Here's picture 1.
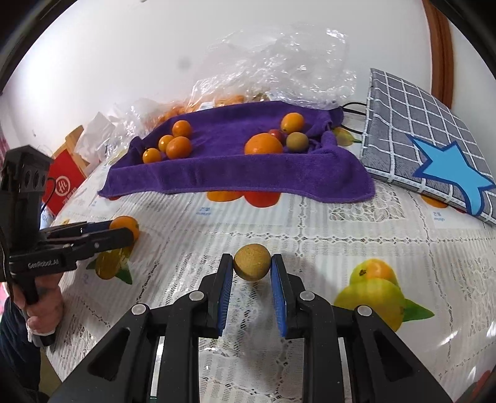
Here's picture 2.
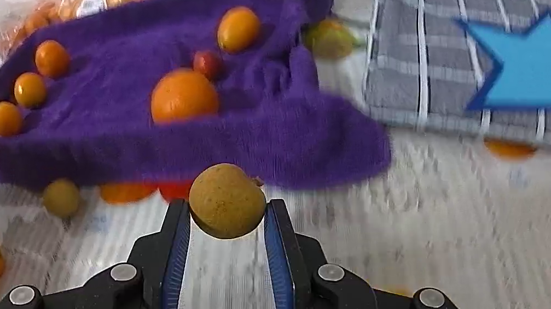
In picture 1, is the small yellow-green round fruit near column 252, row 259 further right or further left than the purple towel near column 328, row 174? left
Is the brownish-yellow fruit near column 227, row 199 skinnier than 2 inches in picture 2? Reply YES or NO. YES
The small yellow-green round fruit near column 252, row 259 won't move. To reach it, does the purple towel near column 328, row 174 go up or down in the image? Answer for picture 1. down
